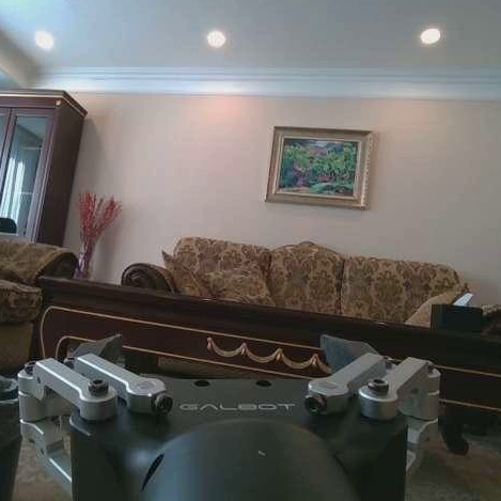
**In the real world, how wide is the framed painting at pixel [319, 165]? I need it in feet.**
around 2.6 feet

